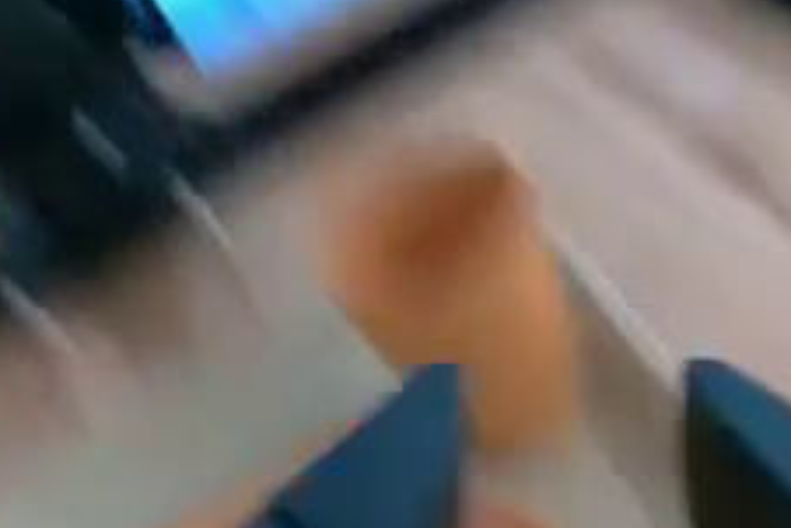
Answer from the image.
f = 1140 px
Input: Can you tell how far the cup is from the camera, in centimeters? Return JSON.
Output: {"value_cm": 43.0}
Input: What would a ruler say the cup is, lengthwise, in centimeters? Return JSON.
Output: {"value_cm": 11.9}
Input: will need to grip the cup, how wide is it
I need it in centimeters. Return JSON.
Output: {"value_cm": 7.1}
